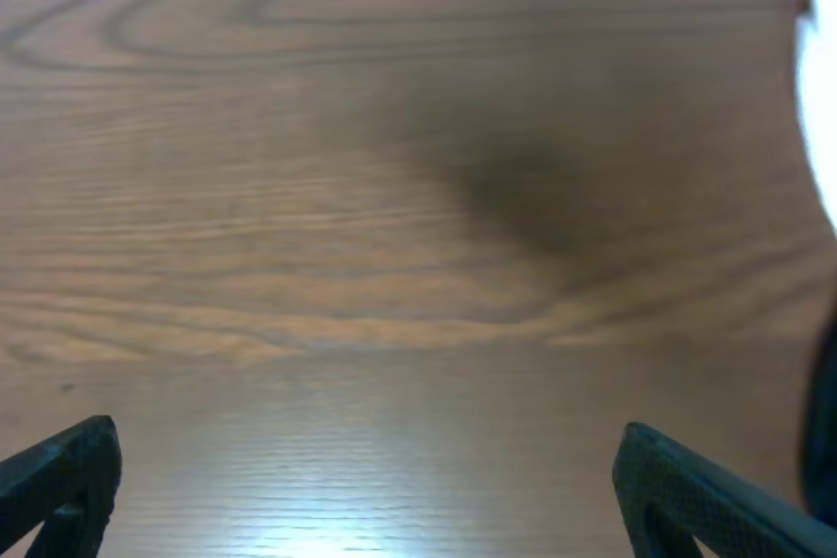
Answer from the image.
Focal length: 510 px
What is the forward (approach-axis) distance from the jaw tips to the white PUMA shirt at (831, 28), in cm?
24.5cm.

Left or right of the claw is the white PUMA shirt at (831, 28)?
Right.

